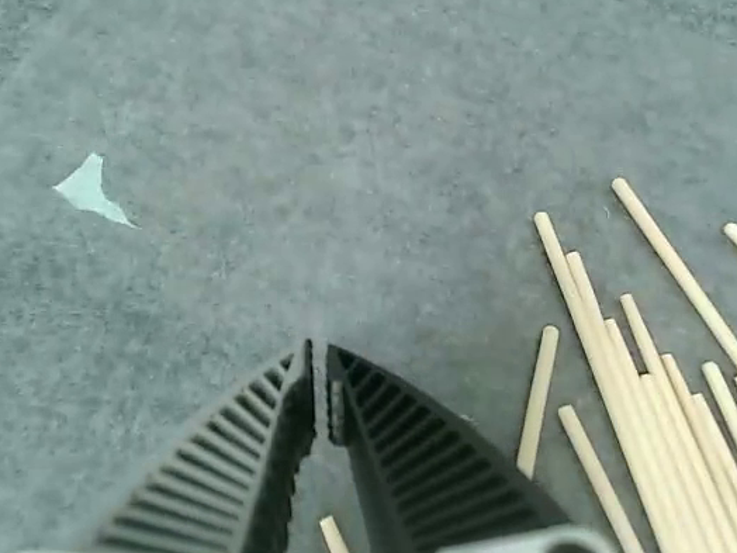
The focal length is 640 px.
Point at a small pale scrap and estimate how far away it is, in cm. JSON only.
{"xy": [80, 187], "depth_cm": 18.4}
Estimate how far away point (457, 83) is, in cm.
22.1
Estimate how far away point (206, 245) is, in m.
0.187
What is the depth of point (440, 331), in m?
0.195
